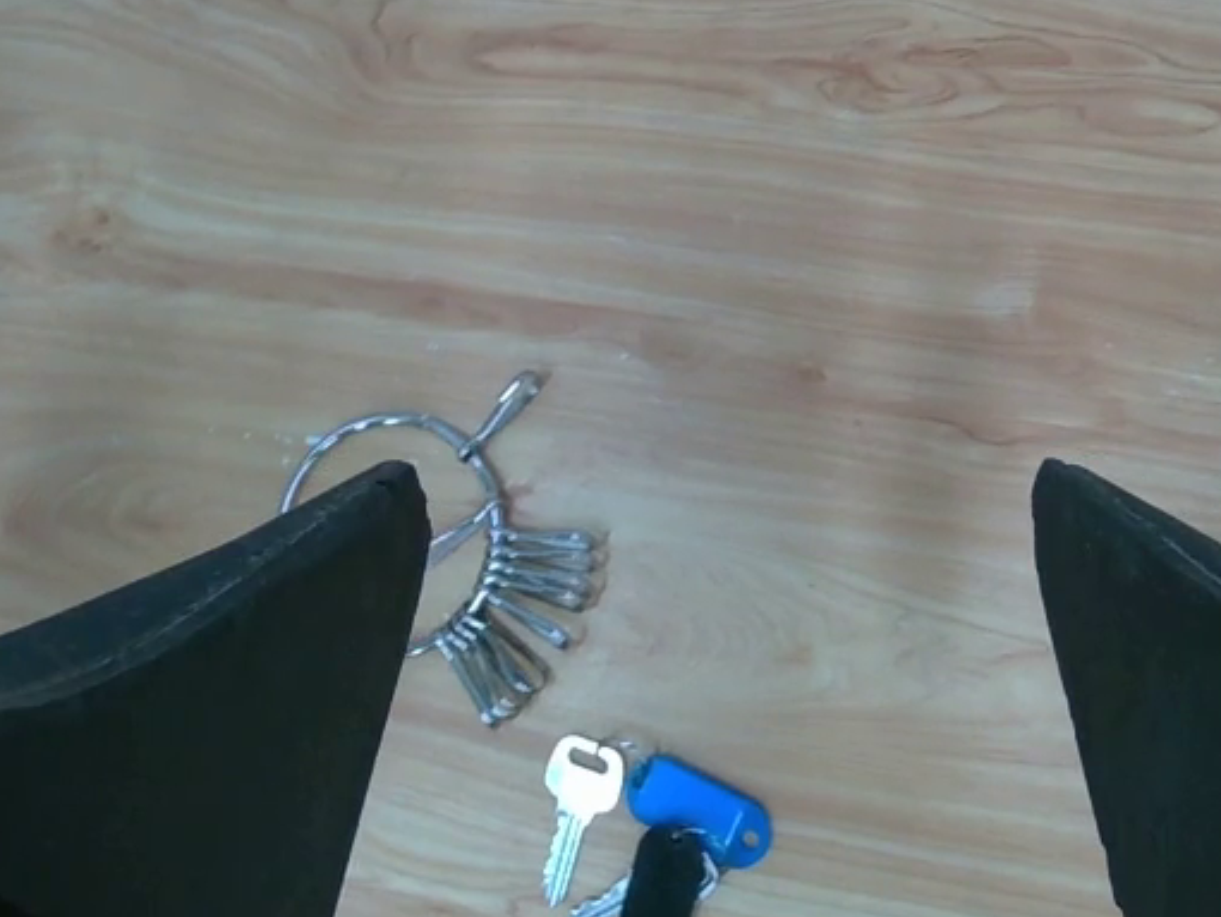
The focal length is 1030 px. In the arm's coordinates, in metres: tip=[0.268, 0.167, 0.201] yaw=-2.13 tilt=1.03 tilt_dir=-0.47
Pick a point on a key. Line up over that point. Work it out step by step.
Key: pixel (587, 784)
Going straight down, the gripper lands at: (805, 500)
Error right in the picture ≈ -0.072 m
Error up in the picture ≈ -0.091 m
Picture right, in the arm's axes = (cos(yaw), sin(yaw)) = (cos(-2.13), sin(-2.13)) = (-0.531, -0.848)
Picture up, in the arm's axes = (-sin(yaw), cos(yaw)) = (0.848, -0.531)
Move = error right × picture right + error up × picture up = -0.072 × (-0.531, -0.848) + (-0.091) × (0.848, -0.531) = (-0.039, 0.109) m
New position = tip + move = (0.268, 0.167) + (-0.039, 0.109) = (0.229, 0.276) m
Distance to move = √((-0.039)² + 0.109²) = 0.116 m
Already lined up (within 0.02 m)? 0.116 ≥ 0.02, so no
